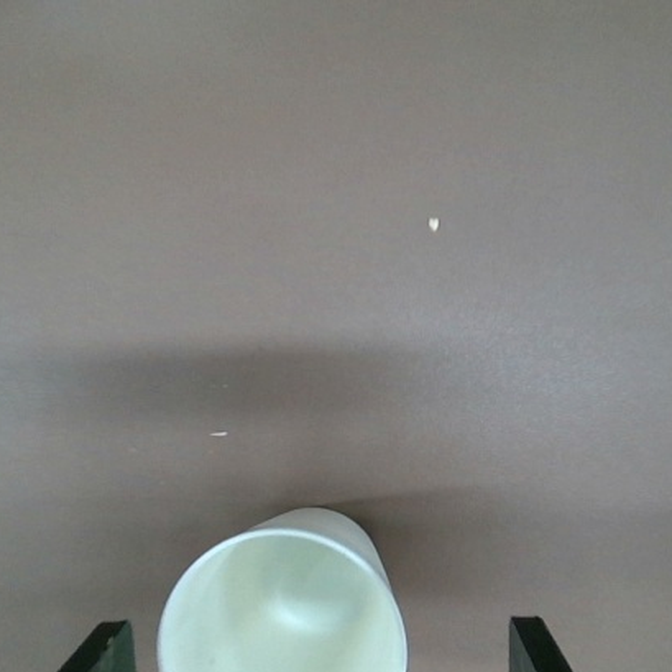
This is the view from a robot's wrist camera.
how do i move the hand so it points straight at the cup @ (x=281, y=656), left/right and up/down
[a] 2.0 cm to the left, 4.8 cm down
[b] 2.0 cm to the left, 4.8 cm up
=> a
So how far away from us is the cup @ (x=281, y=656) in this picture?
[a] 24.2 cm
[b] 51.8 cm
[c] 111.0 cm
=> a
